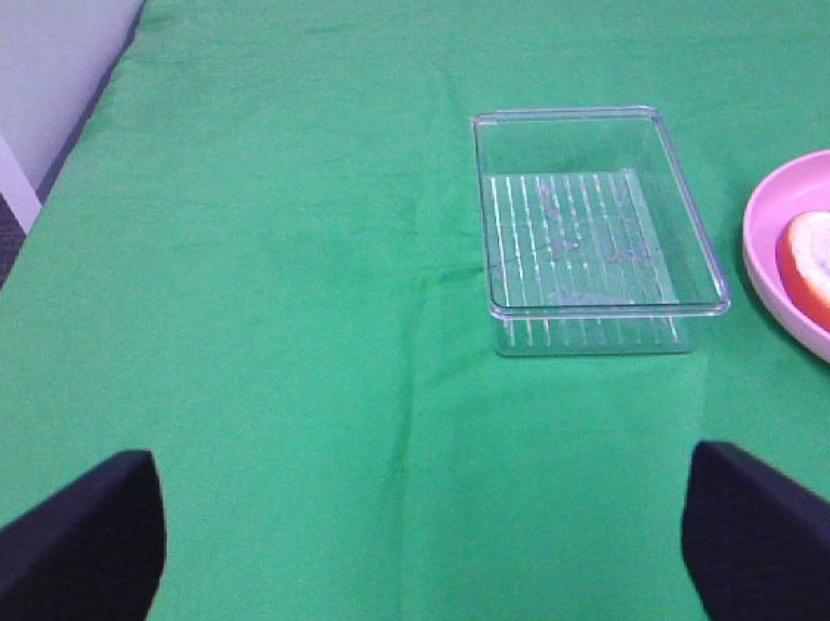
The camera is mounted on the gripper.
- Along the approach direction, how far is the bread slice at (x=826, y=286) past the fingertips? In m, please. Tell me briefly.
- Around 0.314 meters to go.
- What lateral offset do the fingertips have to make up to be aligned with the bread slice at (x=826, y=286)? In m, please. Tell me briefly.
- About 0.249 meters right.
